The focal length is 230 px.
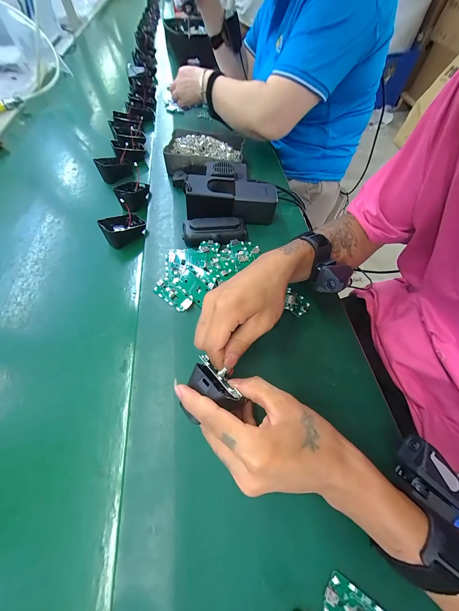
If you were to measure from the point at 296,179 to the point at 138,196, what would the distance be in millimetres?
444

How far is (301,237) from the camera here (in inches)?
11.58

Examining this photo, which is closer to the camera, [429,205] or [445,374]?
[429,205]

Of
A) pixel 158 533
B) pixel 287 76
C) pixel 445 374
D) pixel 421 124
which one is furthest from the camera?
pixel 287 76

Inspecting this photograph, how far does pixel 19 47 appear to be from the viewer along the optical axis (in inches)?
31.90

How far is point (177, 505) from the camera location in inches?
8.63

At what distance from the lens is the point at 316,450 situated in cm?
17.0

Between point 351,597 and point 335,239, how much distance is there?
35.7 centimetres

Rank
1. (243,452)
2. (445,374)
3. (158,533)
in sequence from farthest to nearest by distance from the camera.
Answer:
(445,374) → (158,533) → (243,452)

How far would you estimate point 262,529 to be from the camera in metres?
0.215

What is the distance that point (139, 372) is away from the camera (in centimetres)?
27.8

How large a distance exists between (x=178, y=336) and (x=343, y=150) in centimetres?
66.2

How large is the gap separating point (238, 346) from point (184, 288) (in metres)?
0.144

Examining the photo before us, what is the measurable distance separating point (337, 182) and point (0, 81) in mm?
1222

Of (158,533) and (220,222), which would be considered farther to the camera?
(220,222)

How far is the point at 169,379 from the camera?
27.1 centimetres

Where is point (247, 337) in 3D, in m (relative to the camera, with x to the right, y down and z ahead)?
(0.018, 0.032, 0.228)

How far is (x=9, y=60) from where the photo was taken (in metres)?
0.846

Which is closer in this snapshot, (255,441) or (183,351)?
(255,441)

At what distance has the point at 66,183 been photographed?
0.514 meters

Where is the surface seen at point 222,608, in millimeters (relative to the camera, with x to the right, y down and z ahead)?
(-6, 247, 186)

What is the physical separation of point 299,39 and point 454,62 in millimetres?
2245

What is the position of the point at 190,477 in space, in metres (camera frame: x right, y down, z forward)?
(-0.040, 0.175, 0.233)
